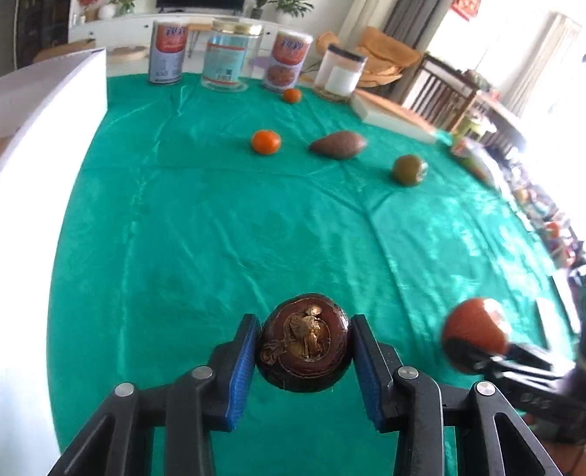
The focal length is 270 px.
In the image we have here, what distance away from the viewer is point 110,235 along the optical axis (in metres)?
0.186

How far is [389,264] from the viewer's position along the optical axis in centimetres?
25.8

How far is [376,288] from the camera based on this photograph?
0.767 ft

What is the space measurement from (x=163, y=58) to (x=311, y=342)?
46.3 centimetres

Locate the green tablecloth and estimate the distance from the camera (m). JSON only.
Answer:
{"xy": [202, 234], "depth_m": 0.215}

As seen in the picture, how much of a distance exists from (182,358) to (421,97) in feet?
8.364

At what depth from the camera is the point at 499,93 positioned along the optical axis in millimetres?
2180

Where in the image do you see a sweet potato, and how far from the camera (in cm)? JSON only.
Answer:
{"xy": [338, 145], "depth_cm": 32.6}

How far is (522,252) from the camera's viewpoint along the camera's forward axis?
1.322ft

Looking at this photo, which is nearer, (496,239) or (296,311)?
(296,311)

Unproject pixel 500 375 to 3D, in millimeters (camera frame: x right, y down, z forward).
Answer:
(134, 87, 118)

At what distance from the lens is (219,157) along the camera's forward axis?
0.283m

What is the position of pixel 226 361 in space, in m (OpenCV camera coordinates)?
(-0.022, 0.040, 0.079)

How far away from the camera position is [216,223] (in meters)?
0.227

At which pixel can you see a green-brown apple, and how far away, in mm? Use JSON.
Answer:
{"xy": [409, 169], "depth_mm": 340}

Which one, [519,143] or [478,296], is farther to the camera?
[519,143]

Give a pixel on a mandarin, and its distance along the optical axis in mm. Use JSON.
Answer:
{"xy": [266, 141], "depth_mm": 294}

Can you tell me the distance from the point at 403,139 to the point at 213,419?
0.561 metres

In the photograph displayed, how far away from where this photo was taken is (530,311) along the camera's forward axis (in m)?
0.296

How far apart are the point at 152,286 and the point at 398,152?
0.436 meters

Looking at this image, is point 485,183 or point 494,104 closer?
point 485,183
